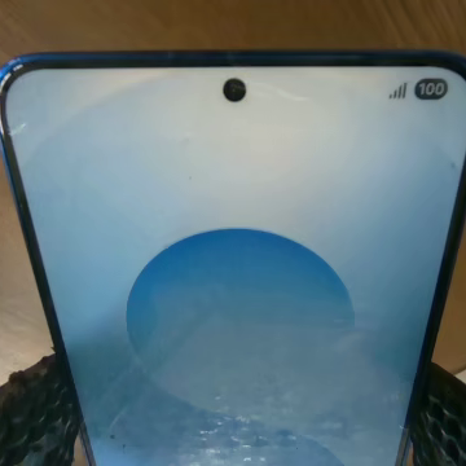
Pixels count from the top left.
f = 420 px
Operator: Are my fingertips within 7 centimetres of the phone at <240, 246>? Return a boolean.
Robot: True
